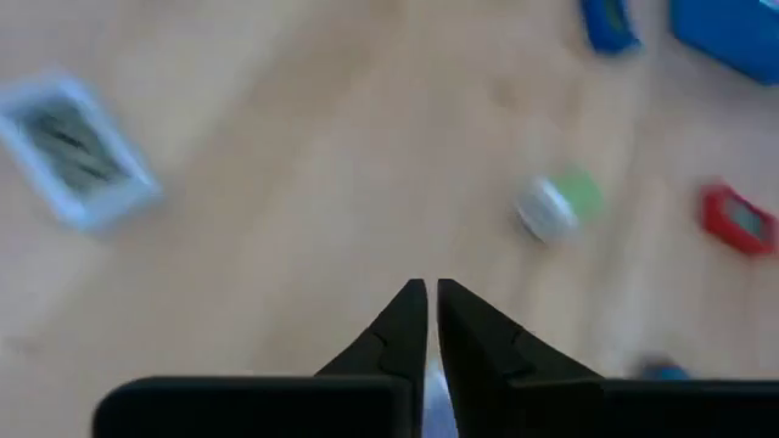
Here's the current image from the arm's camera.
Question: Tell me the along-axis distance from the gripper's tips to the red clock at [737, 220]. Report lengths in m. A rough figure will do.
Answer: Roughly 0.17m.

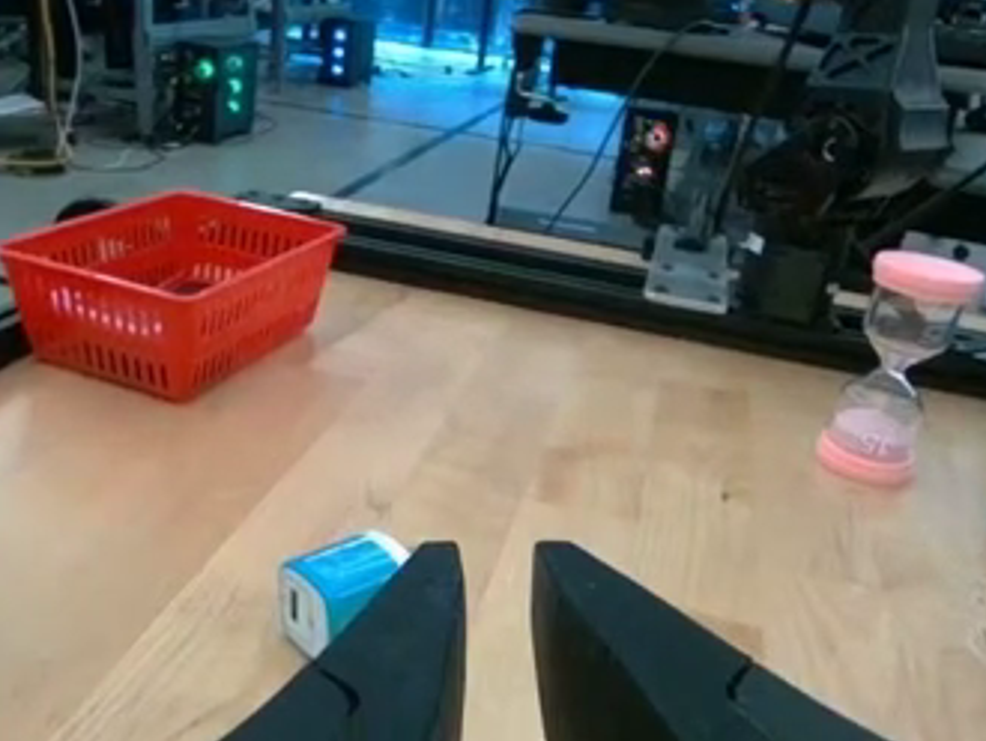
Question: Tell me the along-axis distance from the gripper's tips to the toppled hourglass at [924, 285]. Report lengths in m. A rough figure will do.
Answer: Roughly 0.30m.

